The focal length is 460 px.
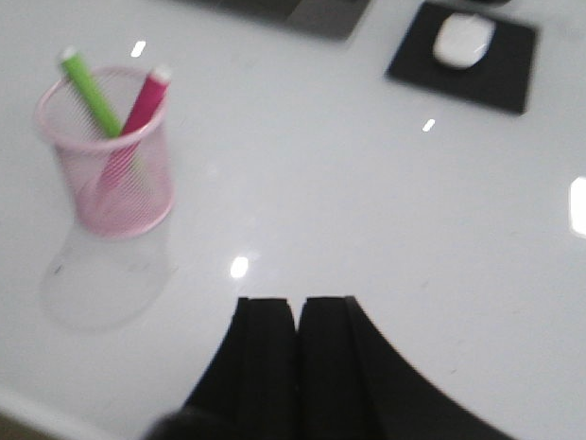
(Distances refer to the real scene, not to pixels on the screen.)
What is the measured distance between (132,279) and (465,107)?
0.397 m

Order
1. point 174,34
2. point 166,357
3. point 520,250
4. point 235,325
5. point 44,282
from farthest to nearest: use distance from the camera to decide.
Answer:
point 174,34 > point 520,250 > point 44,282 > point 166,357 > point 235,325

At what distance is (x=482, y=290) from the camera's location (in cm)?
37.5

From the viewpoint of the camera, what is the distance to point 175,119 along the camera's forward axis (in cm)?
48.4

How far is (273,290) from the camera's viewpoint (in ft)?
1.193

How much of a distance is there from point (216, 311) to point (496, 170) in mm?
306

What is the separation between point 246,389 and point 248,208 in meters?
0.336

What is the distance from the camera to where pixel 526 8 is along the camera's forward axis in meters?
0.673

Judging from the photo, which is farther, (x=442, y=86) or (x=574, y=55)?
(x=574, y=55)

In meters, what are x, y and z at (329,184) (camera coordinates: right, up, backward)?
(0.034, 0.033, -0.438)

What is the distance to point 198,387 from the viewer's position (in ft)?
0.272

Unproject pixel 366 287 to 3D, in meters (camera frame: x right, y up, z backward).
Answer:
(0.058, -0.053, -0.370)

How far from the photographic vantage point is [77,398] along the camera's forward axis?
30.6 cm

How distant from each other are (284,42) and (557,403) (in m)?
0.477

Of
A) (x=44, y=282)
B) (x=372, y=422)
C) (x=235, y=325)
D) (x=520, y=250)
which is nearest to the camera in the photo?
(x=372, y=422)

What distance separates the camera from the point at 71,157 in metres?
0.321

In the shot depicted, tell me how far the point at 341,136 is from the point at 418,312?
0.205m

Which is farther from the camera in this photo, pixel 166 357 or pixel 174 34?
pixel 174 34

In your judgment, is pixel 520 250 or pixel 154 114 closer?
pixel 154 114

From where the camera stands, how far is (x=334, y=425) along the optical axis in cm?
7.8

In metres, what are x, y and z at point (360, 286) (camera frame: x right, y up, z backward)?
(0.053, -0.052, -0.370)

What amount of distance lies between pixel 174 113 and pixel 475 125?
1.064 ft

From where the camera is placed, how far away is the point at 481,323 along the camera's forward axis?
356 mm
